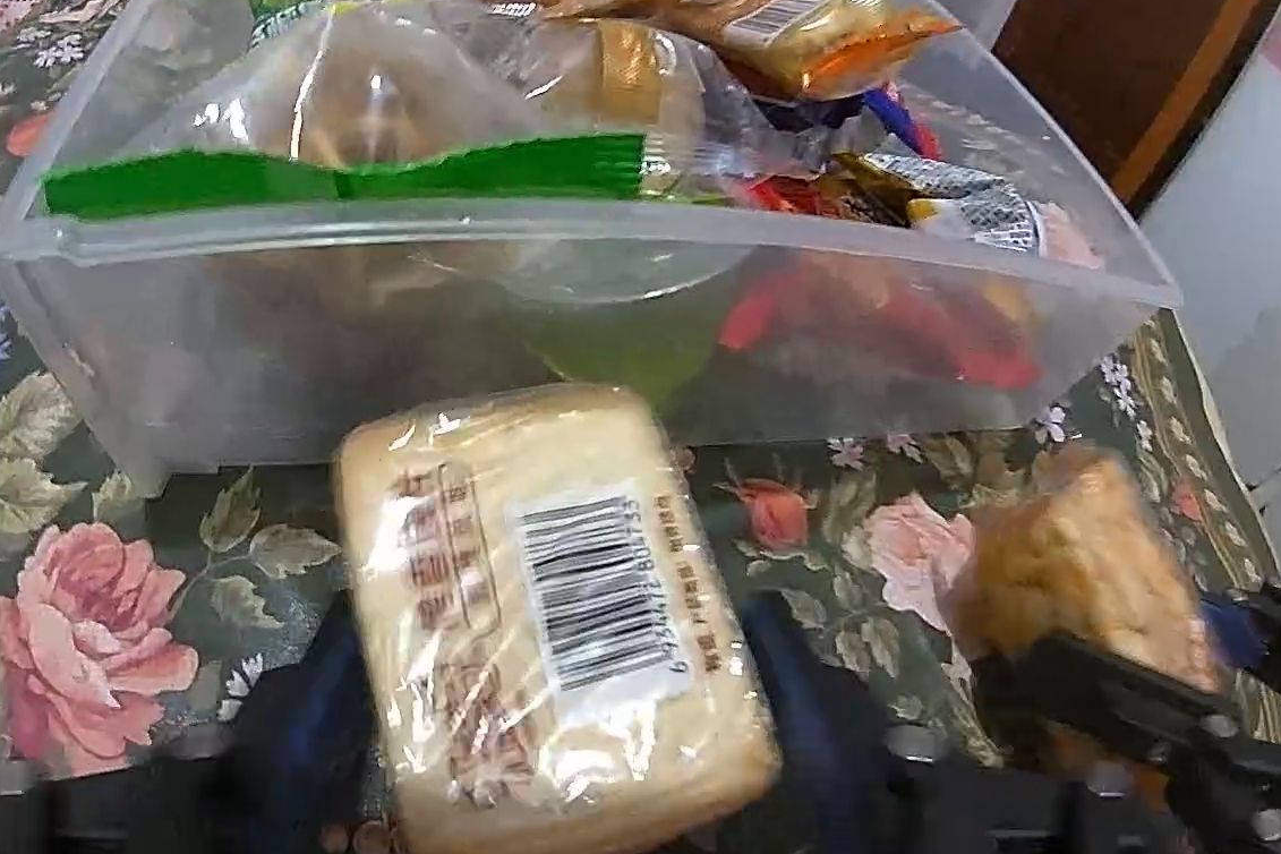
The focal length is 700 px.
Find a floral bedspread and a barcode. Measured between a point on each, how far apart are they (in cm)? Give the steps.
Floral bedspread: pixel (48, 601), depth ≈ 11.2 cm
Barcode: pixel (614, 652), depth ≈ 9.5 cm
Offset in the image plane ≈ 11.4 cm
Depth offset = 11.2 − 9.5 = 1.7 cm
Straight-line distance = √(offset in the image plane² + depth offset²) = √(11.4² + 1.7²) = 11.5 cm
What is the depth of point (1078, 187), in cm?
15.7
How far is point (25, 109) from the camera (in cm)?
17.2
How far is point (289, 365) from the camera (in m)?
0.105
